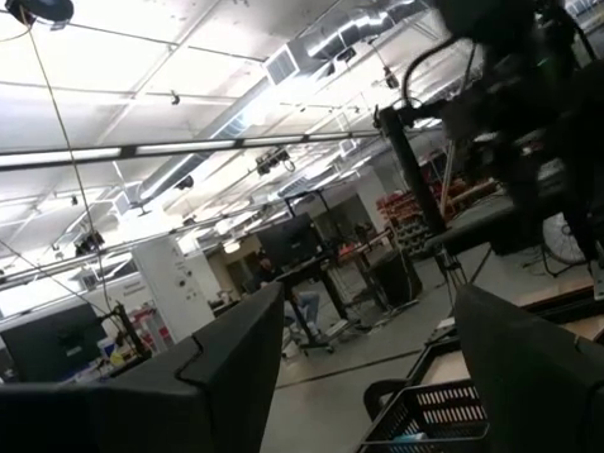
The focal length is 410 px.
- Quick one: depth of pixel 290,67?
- 371 cm
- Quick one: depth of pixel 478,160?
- 39 cm
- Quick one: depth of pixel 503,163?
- 38 cm
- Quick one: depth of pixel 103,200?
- 512 cm
